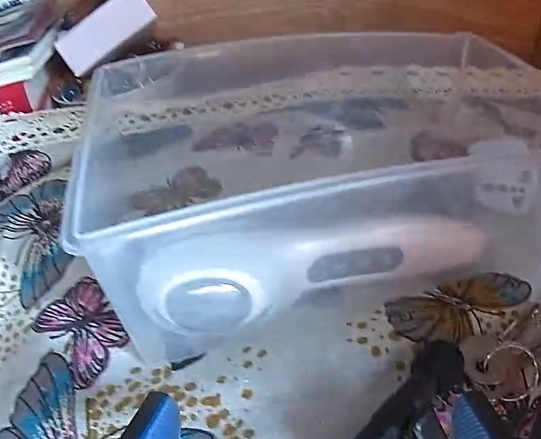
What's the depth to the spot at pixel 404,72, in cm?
32.4
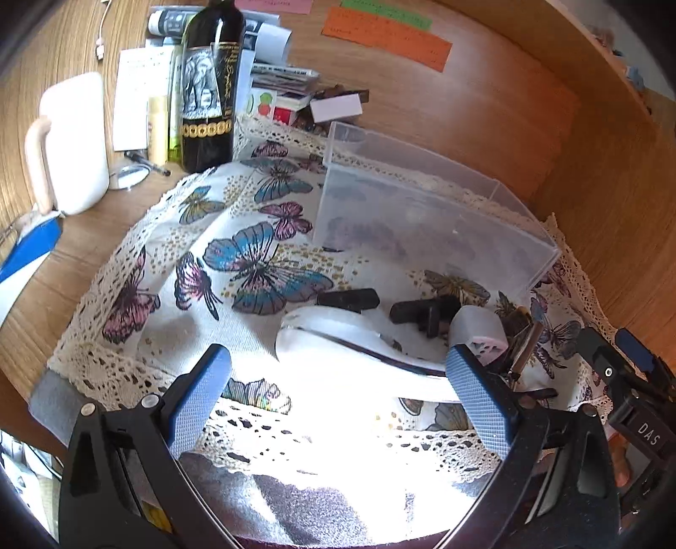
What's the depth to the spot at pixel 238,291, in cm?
16.0
